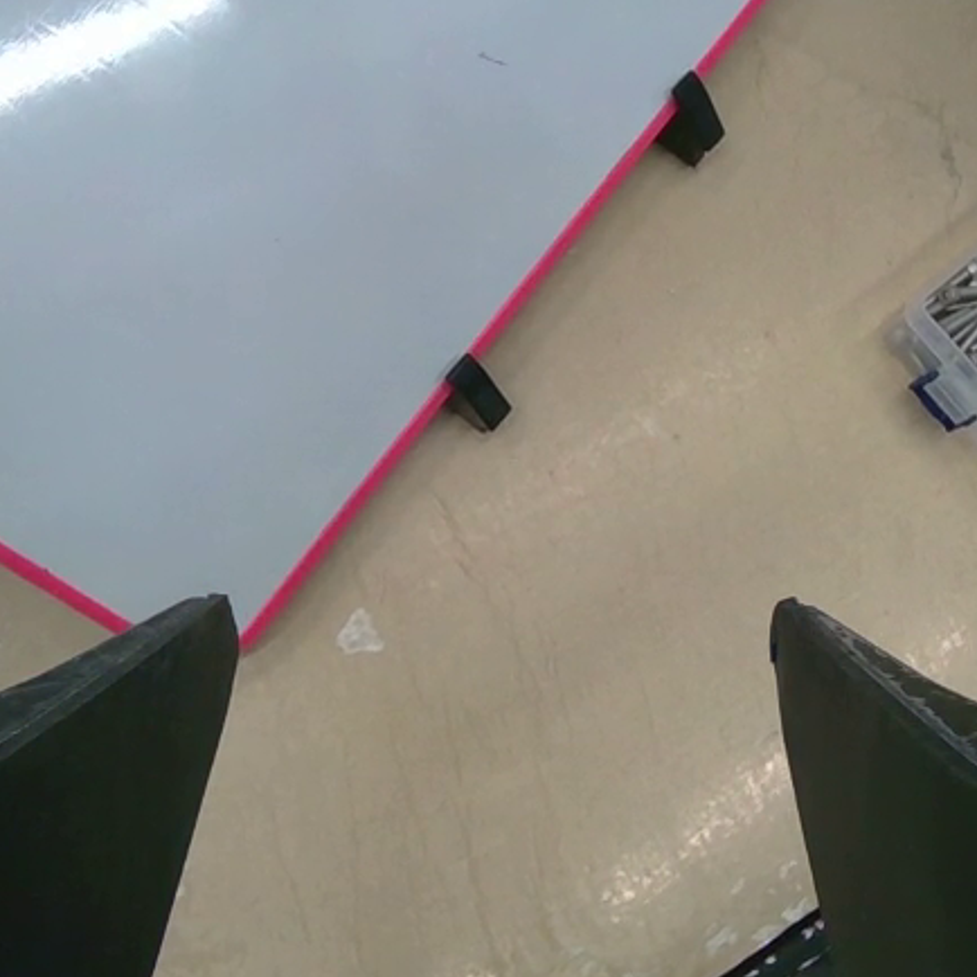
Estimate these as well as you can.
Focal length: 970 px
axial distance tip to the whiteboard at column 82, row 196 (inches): 7
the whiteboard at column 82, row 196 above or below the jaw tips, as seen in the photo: above
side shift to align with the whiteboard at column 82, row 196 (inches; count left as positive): 5
